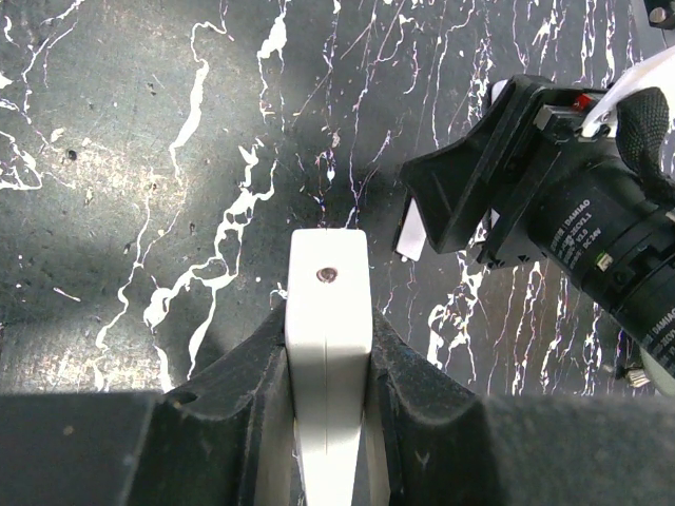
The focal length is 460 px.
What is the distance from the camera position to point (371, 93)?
307 mm

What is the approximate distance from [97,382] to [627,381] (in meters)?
0.65

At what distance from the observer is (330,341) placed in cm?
10.6

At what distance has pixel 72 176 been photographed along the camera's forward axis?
0.675 ft

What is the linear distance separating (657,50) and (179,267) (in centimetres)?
23.7

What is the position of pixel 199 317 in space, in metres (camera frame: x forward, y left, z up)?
(0.246, 0.074, -0.035)

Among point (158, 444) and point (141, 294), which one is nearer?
point (158, 444)

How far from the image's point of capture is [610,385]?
0.58 meters

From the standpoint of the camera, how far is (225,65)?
0.24m

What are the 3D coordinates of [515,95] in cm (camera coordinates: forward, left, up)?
(20.2, -7.9, 7.0)

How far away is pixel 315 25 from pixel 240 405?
262 millimetres

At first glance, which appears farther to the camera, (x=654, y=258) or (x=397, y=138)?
(x=397, y=138)

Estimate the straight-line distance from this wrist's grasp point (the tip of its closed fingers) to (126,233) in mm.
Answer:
127

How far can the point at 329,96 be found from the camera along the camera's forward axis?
287 millimetres

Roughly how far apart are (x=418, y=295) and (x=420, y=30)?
19.5 cm

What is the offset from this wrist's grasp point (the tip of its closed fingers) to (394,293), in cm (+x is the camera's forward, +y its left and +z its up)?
(18.5, -4.5, -1.1)

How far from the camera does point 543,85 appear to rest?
0.20 meters

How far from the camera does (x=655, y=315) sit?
0.18 metres

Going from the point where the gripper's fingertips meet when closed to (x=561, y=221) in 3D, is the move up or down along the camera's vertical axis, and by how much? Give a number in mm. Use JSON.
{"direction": "up", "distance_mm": 34}

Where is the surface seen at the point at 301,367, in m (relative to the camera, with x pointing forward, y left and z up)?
(0.110, 0.009, -0.028)

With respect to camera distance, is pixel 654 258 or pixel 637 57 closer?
pixel 654 258

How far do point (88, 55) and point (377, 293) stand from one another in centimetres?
21.9

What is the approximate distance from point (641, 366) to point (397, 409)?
0.66m

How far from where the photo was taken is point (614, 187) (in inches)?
7.98

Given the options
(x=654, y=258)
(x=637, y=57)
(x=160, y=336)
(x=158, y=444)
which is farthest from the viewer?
(x=637, y=57)

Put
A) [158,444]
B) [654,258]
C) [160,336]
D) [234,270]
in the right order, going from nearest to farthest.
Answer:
[158,444] → [654,258] → [160,336] → [234,270]

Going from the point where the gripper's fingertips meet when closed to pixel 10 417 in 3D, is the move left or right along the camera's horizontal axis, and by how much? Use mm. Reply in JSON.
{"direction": "left", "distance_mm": 21}
